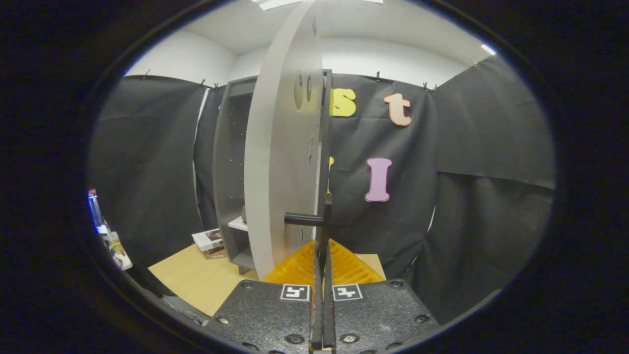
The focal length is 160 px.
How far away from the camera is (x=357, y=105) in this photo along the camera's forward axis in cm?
66.7

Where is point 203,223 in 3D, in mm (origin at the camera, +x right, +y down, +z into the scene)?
(-826, 331, 900)

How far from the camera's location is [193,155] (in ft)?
2.77

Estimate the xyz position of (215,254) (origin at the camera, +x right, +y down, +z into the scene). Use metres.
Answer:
(-0.348, 0.275, 0.408)

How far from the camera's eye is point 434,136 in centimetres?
68.9

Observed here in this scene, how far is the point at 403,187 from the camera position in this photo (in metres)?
0.74

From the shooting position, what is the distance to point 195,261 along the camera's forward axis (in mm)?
356

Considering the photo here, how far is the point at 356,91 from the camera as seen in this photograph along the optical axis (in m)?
0.65

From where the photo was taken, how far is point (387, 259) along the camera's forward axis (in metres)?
0.78

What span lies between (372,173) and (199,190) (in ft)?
3.50

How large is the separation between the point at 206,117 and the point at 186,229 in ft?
2.92

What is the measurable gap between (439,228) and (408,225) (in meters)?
0.22

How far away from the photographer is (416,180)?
727mm

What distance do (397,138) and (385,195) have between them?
33.0cm

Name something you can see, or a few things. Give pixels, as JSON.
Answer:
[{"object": "shoe cabinet door", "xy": [277, 162]}, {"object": "black bar handle", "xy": [303, 219]}, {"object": "tan floor", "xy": [196, 280]}]
